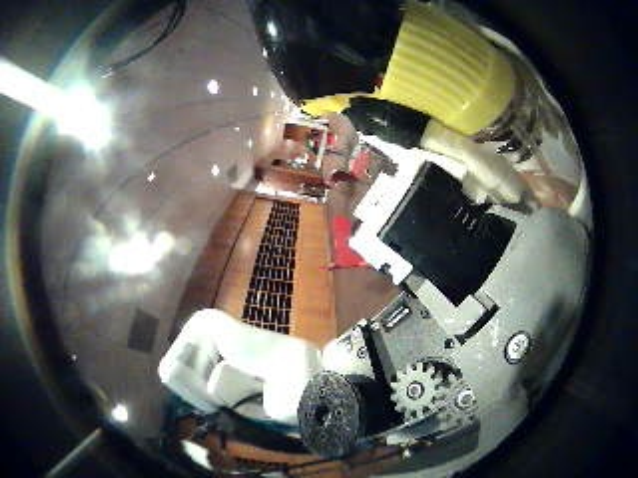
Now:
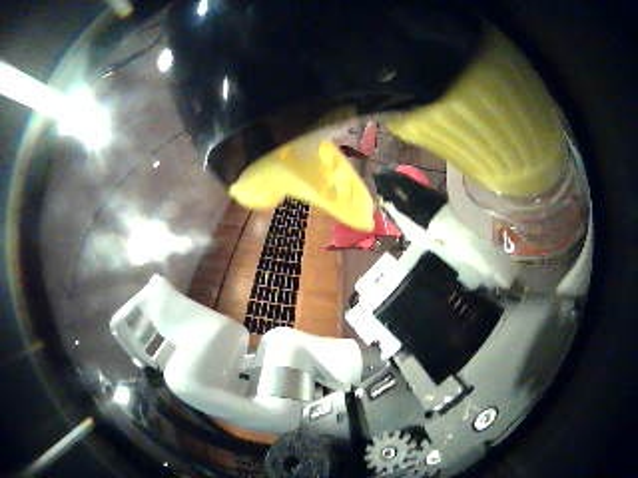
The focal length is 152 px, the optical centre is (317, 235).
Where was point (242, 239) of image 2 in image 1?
[232, 259]
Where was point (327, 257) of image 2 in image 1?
[319, 276]
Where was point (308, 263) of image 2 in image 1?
[299, 283]
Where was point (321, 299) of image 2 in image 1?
[316, 317]
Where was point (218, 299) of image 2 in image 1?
hidden
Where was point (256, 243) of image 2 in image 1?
[245, 264]
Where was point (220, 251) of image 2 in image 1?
[209, 271]
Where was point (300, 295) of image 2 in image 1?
[293, 315]
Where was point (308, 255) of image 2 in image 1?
[299, 275]
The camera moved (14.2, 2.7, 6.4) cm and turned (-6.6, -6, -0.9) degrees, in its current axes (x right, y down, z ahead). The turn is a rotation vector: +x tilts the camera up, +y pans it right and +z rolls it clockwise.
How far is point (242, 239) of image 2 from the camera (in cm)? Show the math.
In image 1: (232, 259)
Lens distortion: too large to triangulate
Estimated depth ≈ 309.2 cm
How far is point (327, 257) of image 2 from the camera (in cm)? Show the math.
In image 1: (319, 276)
Lens distortion: small
With the camera's turn undone = (319, 276) rotated by (6.6, 6, 0.9) degrees = (334, 258)
Shift in x = 334 - 327 = 7 px, too small to triangulate
Estimated depth ≈ 323.0 cm
